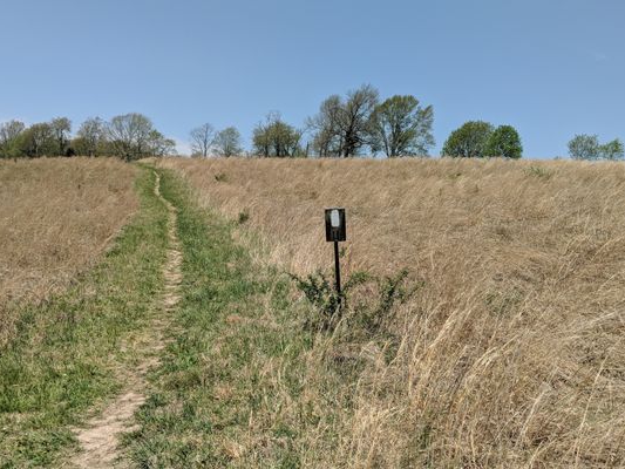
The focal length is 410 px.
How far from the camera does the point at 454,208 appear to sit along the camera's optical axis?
28.7 ft

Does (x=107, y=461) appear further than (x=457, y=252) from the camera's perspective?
No

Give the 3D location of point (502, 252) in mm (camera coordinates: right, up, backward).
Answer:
(2524, -241, -5421)

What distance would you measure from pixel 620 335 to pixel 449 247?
7.32 ft

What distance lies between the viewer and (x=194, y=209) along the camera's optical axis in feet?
47.8

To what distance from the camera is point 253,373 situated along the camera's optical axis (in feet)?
11.4

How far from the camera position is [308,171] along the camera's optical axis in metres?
21.5

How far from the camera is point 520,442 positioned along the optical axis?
222cm

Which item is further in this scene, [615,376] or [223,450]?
[615,376]

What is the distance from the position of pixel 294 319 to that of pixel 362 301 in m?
0.81

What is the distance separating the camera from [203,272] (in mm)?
7068

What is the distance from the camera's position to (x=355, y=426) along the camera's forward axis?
93.3 inches

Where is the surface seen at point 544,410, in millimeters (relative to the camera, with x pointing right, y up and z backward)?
(1384, -1052, -2434)

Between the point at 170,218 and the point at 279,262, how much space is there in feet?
25.3

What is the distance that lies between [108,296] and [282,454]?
4192mm

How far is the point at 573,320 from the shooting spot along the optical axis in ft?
9.86

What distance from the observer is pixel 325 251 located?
6.47 m

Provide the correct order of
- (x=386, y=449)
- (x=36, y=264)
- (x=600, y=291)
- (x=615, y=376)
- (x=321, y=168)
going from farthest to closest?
(x=321, y=168)
(x=36, y=264)
(x=600, y=291)
(x=615, y=376)
(x=386, y=449)

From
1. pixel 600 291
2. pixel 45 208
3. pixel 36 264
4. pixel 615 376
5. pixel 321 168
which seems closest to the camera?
pixel 615 376

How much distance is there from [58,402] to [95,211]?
9.36m

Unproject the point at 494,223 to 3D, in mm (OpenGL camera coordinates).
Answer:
(3283, 202, -7368)

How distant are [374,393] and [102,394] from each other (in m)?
2.31

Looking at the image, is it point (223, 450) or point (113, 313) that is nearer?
point (223, 450)
